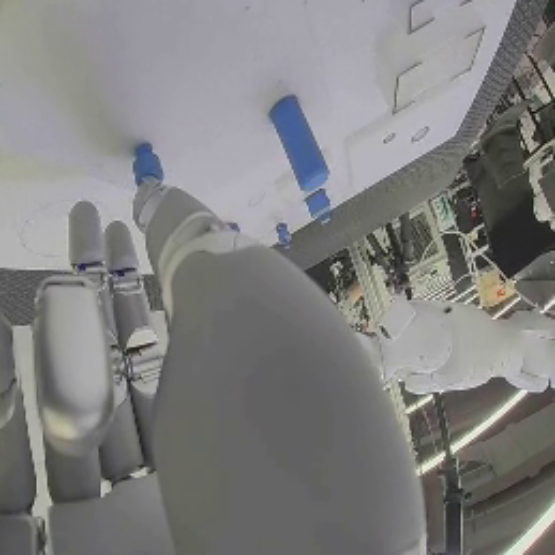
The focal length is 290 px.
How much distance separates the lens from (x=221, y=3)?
8.5 centimetres

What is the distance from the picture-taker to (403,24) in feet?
0.436

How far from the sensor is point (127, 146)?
0.120 m

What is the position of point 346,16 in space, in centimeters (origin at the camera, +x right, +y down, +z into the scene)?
(3.9, -10.0, 12.1)

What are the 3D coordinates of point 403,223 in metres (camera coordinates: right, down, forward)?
(0.387, -0.129, 0.853)

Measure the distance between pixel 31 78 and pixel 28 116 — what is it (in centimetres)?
1.7

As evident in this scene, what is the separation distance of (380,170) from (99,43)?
0.311m

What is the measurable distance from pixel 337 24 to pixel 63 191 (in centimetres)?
15.9

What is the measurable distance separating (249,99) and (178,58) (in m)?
0.044

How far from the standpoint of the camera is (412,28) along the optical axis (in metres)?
0.131

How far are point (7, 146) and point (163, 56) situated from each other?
74 mm

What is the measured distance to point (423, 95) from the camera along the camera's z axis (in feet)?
0.692

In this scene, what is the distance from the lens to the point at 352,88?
0.175 meters

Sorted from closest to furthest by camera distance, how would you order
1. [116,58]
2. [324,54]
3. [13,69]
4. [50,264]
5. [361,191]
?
[13,69] < [116,58] < [324,54] < [50,264] < [361,191]

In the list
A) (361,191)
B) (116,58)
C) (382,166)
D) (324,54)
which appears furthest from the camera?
(361,191)

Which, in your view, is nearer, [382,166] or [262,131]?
[262,131]

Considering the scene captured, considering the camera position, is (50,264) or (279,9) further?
(50,264)

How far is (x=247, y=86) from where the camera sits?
0.126m

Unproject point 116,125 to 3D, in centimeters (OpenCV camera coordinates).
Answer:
(-6.7, -5.5, 10.6)

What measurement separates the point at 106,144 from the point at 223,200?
116mm

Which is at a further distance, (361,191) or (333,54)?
(361,191)

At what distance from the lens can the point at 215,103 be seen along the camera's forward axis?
0.126 metres

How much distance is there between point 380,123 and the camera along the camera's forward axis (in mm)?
227
